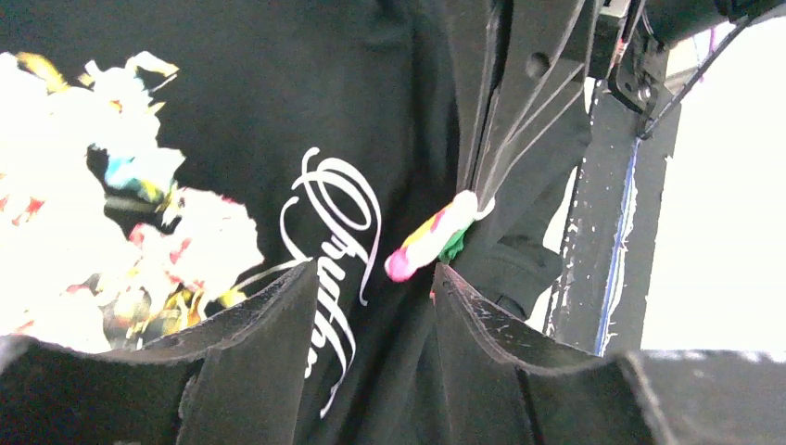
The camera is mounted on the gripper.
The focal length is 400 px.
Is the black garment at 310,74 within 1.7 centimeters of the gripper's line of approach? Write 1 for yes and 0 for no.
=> 0
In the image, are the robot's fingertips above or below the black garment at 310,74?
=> below
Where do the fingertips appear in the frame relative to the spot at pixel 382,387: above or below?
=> above
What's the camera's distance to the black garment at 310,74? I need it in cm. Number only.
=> 22.7
